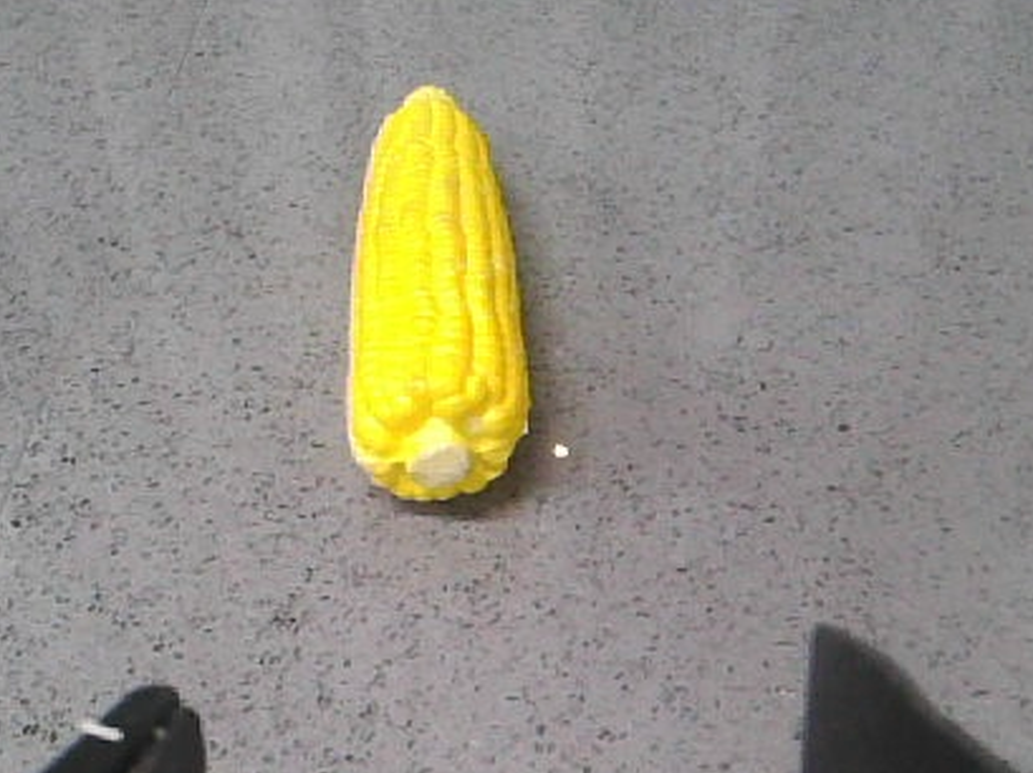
How wide is the corn at [435, 317], for grasping purposes? Use cm. Reply in plain English.
The width across the corn at [435, 317] works out to 4.6 cm.

Looking at this photo, what's the depth of the corn at [435, 317]? Use cm. Reply in plain English.
The camera is separated from the corn at [435, 317] by 32.5 cm.

